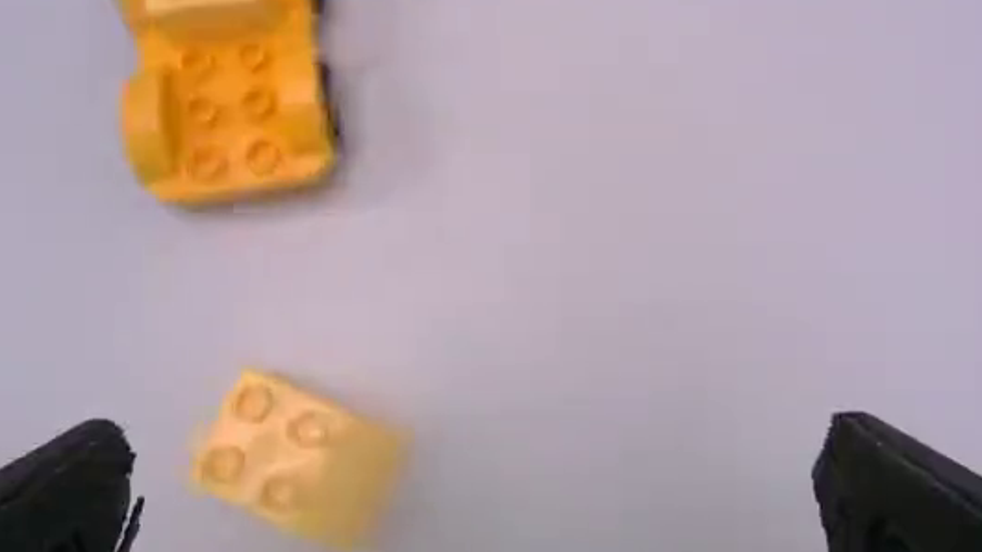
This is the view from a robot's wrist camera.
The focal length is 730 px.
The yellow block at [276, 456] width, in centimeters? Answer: 3.1 centimeters
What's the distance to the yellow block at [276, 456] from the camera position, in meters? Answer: 0.175 meters
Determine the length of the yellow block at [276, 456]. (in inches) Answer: 2.0 inches
